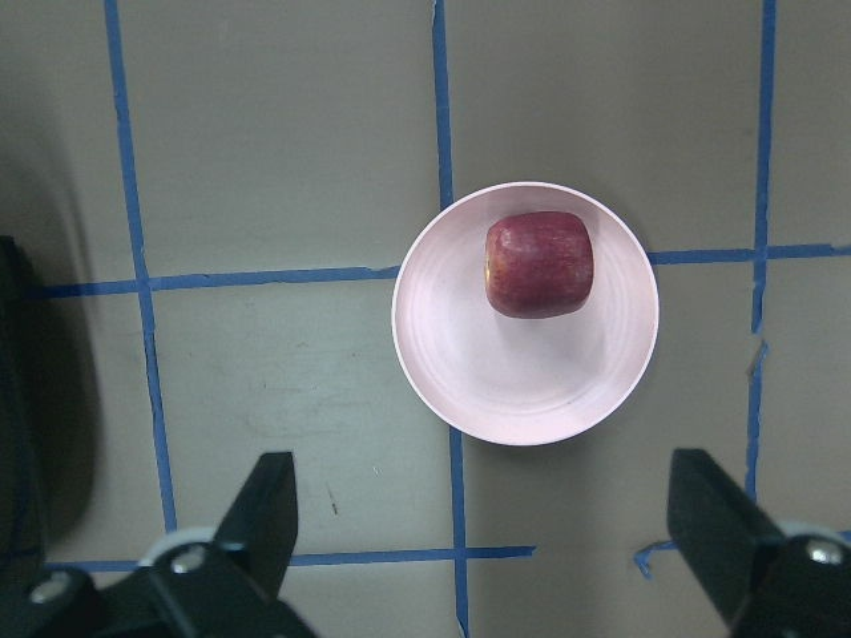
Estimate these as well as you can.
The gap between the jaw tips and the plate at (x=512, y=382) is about 0.331 m.
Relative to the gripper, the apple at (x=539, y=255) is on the right.
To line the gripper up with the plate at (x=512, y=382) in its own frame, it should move 0.041 m right and 0.079 m down.
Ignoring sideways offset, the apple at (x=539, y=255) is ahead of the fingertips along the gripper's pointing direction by 0.246 m.
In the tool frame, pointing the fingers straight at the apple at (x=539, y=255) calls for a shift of 0.048 m right and 0.028 m up.
